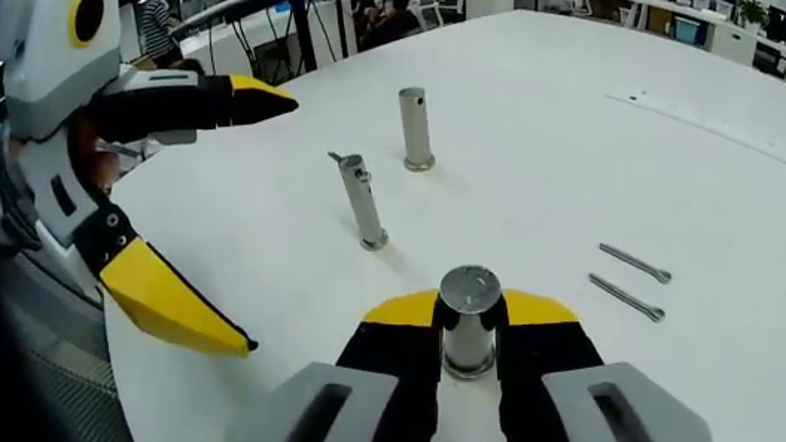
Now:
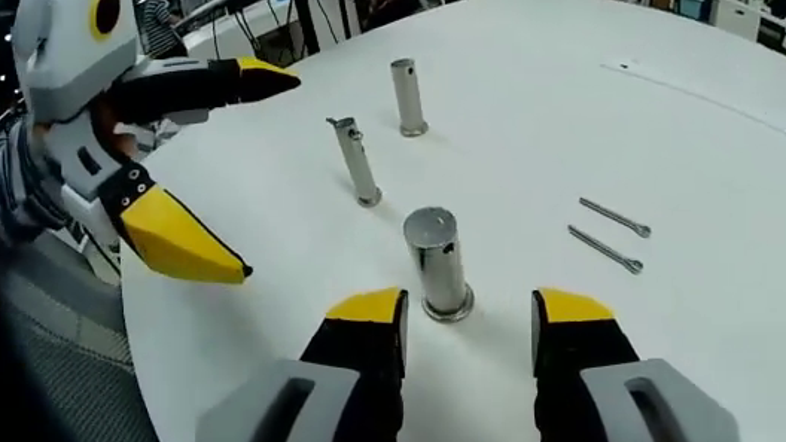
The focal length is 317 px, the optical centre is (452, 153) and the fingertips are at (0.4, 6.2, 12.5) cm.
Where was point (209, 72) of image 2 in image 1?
[198, 89]
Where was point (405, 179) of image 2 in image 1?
[412, 219]
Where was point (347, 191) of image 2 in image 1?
[349, 230]
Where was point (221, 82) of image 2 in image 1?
[211, 101]
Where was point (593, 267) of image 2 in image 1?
[613, 315]
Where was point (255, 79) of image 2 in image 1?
[248, 100]
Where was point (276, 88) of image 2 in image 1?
[271, 111]
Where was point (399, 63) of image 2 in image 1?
[408, 92]
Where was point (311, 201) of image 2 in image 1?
[309, 240]
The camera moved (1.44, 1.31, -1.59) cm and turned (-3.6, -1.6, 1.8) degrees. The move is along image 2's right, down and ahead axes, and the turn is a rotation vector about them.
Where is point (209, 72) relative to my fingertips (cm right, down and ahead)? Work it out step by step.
In image 1: (198, 89)
Lens distortion: too large to triangulate
Estimated depth ≈ 14.8 cm
Right of the camera ≈ -15.1 cm
Down from the camera ≈ -5.0 cm
From the fingertips = (right, down, depth) - fingertips = (-15.1, -5.0, 14.8) - (0.4, 6.2, 12.5) = (-15.5, -11.2, 2.3) cm
Between the fingers? no
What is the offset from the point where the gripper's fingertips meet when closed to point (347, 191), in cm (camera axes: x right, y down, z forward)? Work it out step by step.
In image 1: (349, 230)
Lens distortion: too large to triangulate
Estimated depth ≈ 22.1 cm
Right of the camera ≈ -7.6 cm
Down from the camera ≈ 2.8 cm
From the fingertips = (right, down, depth) - fingertips = (-7.6, 2.8, 22.1) - (0.4, 6.2, 12.5) = (-8.0, -3.4, 9.6) cm
Between the fingers? no
